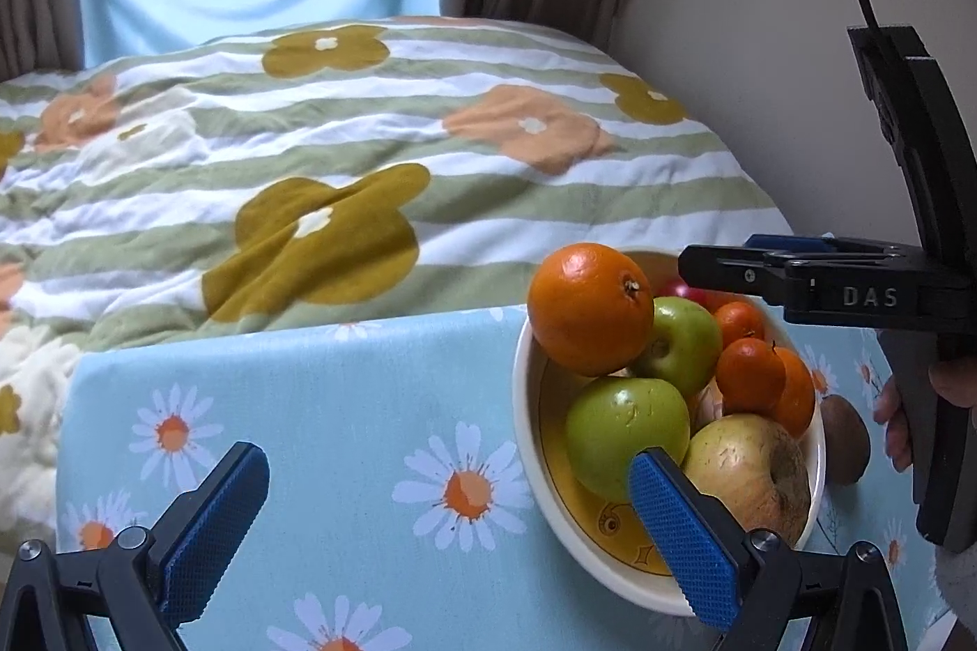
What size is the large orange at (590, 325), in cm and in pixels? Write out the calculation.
Physical size ~ 5.5 cm
Opposite edges: (590, 242), (590, 376)
Apparent size = 376 - 242 = 134 px
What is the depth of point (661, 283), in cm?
23.7
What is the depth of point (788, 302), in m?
0.113
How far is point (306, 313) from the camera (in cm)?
42.0
